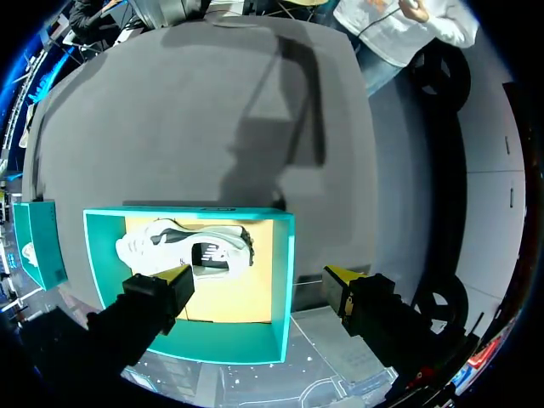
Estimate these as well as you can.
Query: How far is the surface at (277, 109) from me, looking through this camera? No need to be exact.
Result: 0.37 meters.
Query: what's the gap in depth from the surface at (154, 241) to the surface at (297, 262)
No need to be exact.
Result: 0.11 meters.
Query: Need to know if the surface at (164, 325) is further from the camera than the surface at (339, 223).
Result: No.
